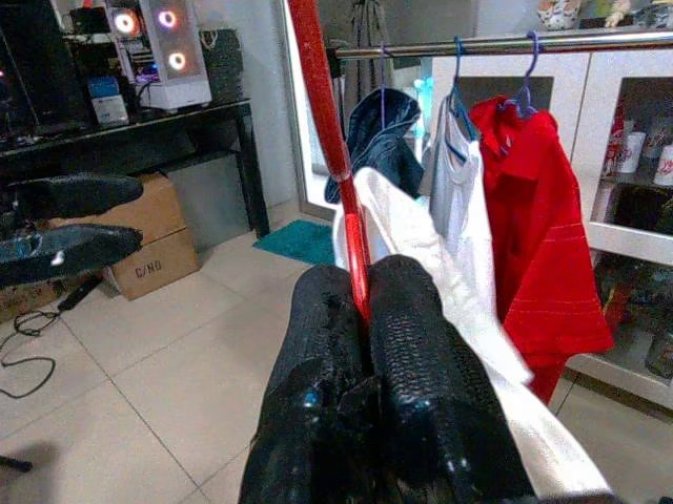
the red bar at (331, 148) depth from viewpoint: 85 mm
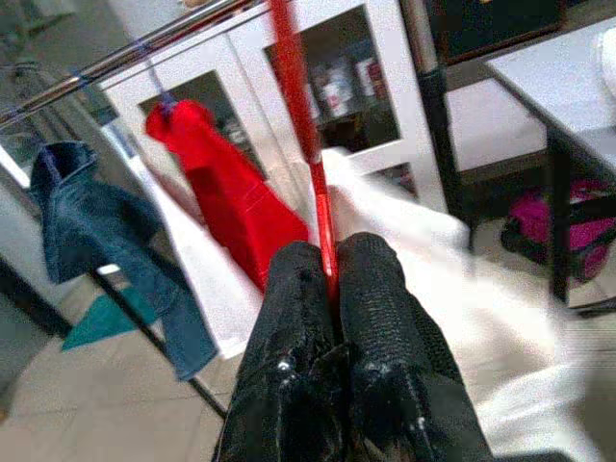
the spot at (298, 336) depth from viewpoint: 61 mm
